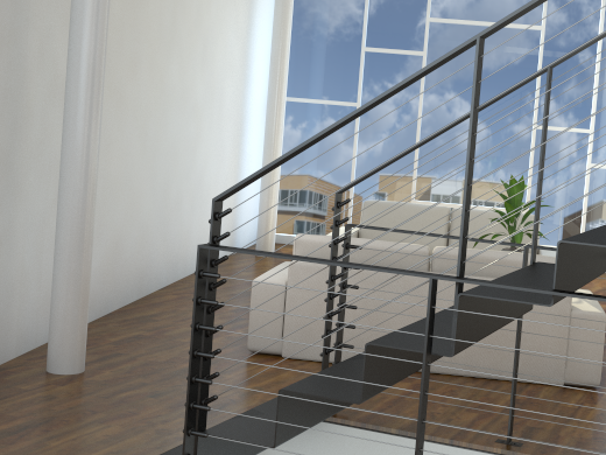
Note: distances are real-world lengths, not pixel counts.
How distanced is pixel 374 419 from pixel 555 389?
3.47ft

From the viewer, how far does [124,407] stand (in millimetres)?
3822

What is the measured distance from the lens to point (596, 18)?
8694 mm

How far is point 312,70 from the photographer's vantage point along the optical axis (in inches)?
359

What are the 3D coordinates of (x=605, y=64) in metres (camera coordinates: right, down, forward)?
(2.62, -1.41, 8.71)

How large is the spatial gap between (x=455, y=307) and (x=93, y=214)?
2.00 metres

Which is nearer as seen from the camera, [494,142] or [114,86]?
[114,86]

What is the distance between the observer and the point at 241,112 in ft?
26.6

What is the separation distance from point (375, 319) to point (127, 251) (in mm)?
1696

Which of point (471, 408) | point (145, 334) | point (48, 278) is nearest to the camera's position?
point (471, 408)

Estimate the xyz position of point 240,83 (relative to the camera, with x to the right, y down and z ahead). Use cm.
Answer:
(-47, -111, 796)

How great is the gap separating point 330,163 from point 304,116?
48cm

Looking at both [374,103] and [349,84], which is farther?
[349,84]

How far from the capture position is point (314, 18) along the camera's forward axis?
909cm

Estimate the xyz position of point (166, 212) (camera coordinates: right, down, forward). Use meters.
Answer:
(-0.82, -0.09, 6.38)

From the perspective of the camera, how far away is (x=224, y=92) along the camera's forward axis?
24.6 feet

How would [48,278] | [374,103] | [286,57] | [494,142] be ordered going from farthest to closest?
[494,142] > [286,57] > [48,278] > [374,103]

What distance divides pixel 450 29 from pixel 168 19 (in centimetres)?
357

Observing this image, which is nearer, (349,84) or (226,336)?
(226,336)

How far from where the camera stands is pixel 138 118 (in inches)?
224

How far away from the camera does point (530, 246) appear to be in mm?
3560

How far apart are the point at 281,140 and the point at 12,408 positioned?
187 inches

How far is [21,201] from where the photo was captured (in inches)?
172
